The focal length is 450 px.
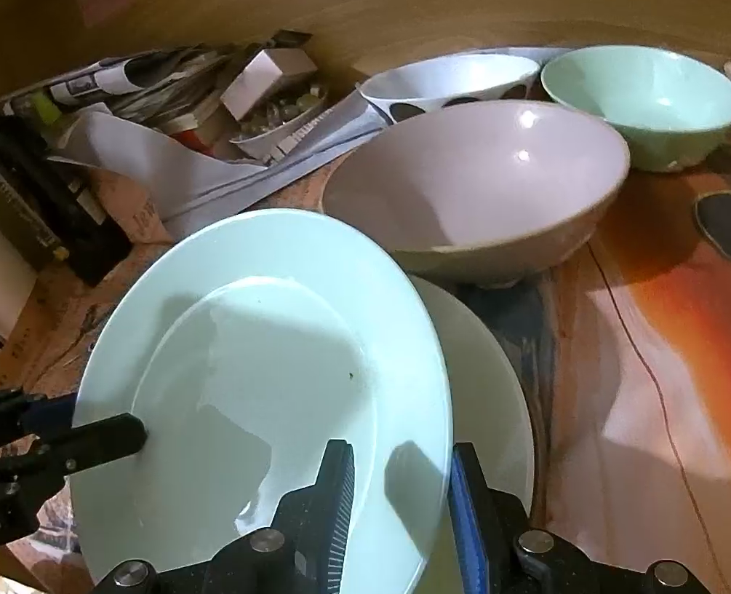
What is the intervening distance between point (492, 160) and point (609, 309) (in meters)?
0.125

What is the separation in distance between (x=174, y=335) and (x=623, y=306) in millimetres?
195

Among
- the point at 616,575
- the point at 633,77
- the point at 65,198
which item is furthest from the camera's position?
the point at 65,198

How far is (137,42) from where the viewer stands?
16.63 inches

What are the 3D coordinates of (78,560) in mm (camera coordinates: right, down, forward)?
(-156, 132, 171)

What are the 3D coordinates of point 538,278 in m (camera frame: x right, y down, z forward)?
(0.083, -0.010, 0.205)

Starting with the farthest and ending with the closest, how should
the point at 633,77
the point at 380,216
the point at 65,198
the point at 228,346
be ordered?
the point at 65,198
the point at 633,77
the point at 380,216
the point at 228,346

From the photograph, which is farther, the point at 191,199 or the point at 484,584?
the point at 191,199

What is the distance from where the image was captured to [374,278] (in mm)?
138

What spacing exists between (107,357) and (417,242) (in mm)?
166

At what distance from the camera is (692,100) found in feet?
0.782

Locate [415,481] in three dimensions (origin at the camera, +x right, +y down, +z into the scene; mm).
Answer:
(13, 50, 114)

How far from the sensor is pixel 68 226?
1.189ft

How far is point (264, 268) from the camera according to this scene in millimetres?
168

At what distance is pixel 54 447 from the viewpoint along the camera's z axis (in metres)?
0.136

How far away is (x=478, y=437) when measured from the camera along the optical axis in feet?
0.426

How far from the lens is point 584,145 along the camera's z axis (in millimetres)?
207

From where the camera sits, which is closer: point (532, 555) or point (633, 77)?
point (532, 555)

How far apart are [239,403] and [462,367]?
0.078 meters

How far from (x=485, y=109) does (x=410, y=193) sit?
0.072 meters

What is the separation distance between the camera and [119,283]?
36.5 cm

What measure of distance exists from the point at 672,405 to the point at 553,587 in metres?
0.114

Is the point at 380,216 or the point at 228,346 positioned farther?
the point at 380,216
